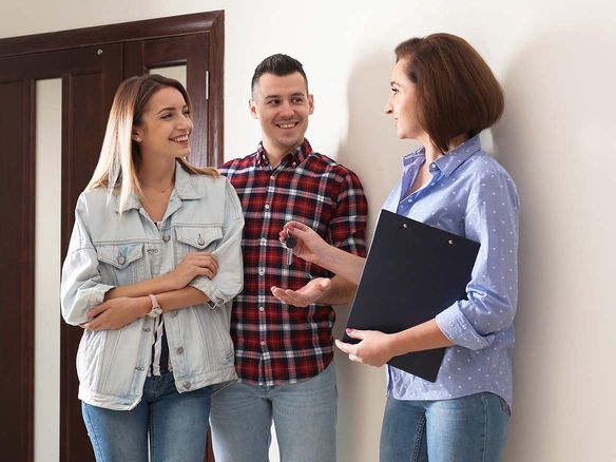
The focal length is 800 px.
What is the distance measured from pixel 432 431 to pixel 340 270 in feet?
1.78

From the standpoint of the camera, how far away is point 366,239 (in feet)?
7.36

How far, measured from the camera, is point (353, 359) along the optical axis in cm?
166

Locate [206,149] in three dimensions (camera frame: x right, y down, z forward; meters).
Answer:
(-0.36, -0.29, 2.84)

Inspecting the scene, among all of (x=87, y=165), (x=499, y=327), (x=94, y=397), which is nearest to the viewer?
(x=499, y=327)

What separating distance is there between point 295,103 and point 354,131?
0.21 meters

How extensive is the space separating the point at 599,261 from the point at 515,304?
18cm

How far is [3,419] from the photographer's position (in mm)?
3156

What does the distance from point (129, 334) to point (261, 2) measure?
4.18ft

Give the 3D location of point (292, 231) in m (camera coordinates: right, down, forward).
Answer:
(-0.04, 0.00, 1.98)

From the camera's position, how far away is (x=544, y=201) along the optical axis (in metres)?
1.64

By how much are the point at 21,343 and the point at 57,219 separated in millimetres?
508

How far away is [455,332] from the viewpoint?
151cm

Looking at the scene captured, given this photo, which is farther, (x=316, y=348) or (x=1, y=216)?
(x=1, y=216)

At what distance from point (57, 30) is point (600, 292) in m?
2.34

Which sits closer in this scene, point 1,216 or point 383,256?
point 383,256

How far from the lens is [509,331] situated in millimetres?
1617

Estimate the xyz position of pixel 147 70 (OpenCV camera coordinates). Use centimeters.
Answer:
(-59, -59, 295)

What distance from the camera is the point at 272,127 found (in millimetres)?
2180

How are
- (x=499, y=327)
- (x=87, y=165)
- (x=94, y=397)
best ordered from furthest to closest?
(x=87, y=165)
(x=94, y=397)
(x=499, y=327)

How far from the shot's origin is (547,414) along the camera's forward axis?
1.65m

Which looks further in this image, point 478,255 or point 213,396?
point 213,396

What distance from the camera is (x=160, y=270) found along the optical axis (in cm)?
201
